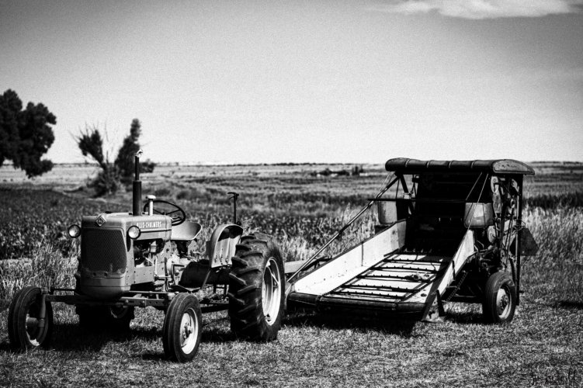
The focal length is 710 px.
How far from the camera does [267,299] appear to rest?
27.9 ft

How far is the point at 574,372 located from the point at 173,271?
438 centimetres

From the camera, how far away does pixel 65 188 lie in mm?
74000

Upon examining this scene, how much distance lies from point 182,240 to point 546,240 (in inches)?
464

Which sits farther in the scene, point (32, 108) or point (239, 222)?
point (32, 108)

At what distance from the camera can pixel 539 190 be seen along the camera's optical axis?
54344mm

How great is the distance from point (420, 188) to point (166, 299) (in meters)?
5.66

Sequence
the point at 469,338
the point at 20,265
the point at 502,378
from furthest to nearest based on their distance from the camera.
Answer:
the point at 20,265 > the point at 469,338 > the point at 502,378

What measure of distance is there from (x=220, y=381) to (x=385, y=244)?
5.02 m

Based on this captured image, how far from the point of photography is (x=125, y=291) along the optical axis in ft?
23.7

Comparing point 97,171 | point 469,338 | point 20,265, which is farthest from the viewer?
point 97,171

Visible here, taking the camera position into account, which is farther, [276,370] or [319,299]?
[319,299]

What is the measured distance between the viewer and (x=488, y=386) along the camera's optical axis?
6.49m

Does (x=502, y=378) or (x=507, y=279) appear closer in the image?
(x=502, y=378)

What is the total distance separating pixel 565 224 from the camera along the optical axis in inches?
710

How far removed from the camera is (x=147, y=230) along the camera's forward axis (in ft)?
24.8

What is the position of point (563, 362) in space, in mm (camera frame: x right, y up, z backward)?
(2821, -1753, -7344)

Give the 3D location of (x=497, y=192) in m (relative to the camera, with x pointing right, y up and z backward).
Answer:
(3.13, 0.03, -10.77)

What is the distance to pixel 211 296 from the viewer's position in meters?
8.30

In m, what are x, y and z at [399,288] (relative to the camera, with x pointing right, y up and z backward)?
(1.44, -1.26, -9.46)

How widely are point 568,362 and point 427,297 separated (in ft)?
5.59

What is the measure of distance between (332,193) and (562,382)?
50.4 meters

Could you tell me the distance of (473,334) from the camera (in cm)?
890
